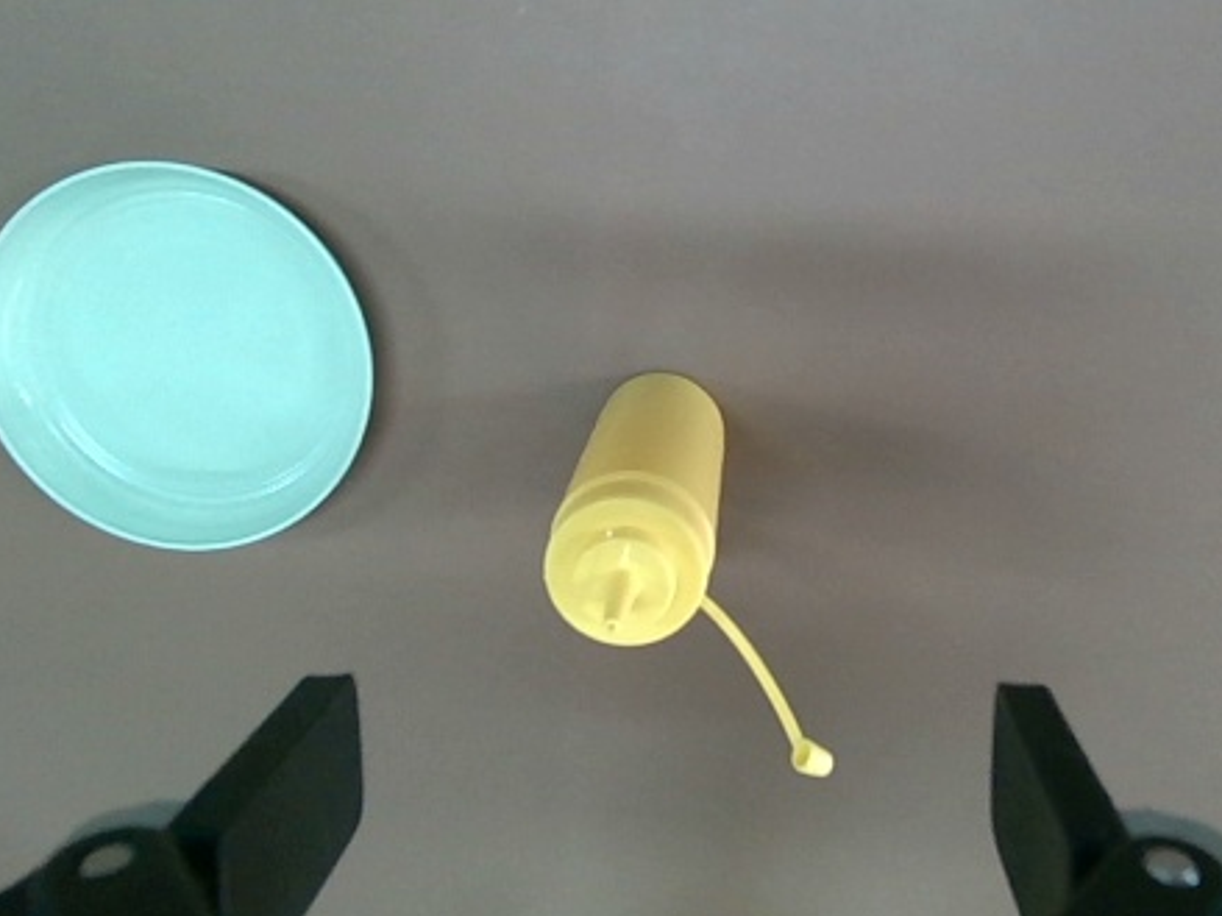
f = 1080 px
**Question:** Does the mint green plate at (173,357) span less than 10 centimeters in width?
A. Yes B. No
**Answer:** B.

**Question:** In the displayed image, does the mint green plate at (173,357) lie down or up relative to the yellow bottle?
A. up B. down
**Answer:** A.

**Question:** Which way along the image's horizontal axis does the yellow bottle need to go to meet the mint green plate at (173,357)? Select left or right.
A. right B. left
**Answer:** B.

